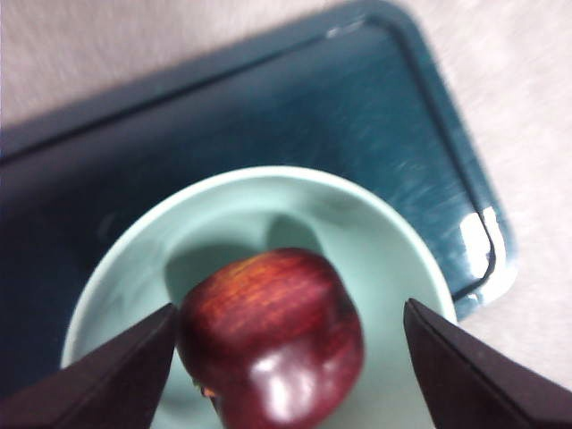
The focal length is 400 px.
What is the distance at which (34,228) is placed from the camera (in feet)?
0.516

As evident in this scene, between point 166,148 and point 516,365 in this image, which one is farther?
point 166,148

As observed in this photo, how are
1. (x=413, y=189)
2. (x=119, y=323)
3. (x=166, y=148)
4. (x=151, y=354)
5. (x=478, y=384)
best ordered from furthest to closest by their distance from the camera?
(x=413, y=189), (x=166, y=148), (x=119, y=323), (x=151, y=354), (x=478, y=384)

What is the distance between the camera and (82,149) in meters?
0.163

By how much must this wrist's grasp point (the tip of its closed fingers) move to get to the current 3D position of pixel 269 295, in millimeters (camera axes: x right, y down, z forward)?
(-8, -4, 7)

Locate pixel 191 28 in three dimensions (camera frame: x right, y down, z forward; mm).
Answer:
(-44, -82, 178)

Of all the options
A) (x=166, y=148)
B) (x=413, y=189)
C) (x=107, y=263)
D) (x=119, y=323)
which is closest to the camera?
(x=107, y=263)

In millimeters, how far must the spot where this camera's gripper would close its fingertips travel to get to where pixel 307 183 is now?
49

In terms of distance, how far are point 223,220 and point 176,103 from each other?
0.054 metres

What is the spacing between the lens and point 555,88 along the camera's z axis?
22.9 cm

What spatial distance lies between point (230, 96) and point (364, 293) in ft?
0.347

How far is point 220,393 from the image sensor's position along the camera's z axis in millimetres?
125

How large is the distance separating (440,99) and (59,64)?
174 millimetres

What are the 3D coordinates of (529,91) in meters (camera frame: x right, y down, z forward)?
(0.130, -0.068, 0.224)

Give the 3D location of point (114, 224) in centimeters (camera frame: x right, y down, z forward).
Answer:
(-7.2, 0.4, 16.5)

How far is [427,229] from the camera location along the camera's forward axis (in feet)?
0.664

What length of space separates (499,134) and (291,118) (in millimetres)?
114

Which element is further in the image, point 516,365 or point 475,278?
point 475,278

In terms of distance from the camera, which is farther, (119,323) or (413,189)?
(413,189)

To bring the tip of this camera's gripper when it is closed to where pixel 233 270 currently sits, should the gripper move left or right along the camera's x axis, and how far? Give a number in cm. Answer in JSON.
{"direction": "left", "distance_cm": 2.1}

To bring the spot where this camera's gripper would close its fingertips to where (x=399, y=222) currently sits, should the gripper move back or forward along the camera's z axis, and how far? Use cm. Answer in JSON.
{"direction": "forward", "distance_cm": 3.1}

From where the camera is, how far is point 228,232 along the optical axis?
0.173 m

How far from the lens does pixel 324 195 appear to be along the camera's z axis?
0.158 meters

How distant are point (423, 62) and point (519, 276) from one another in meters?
0.123

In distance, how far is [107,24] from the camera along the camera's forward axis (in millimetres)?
169

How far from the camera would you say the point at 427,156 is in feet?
0.669

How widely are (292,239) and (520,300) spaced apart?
5.13 inches
